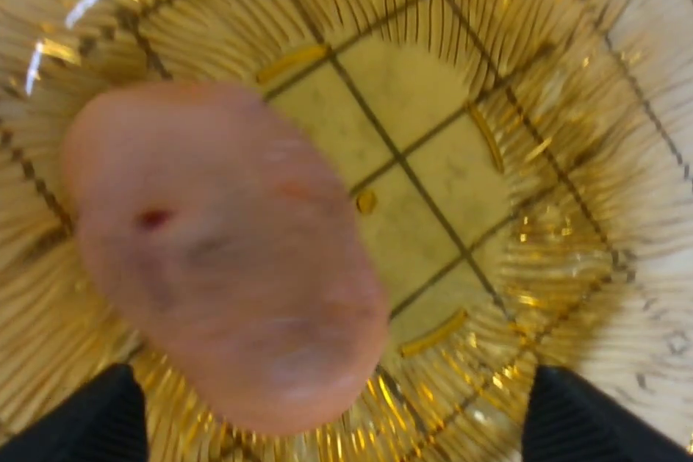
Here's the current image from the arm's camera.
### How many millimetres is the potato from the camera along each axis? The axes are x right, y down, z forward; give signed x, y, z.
(-20, 3, 138)

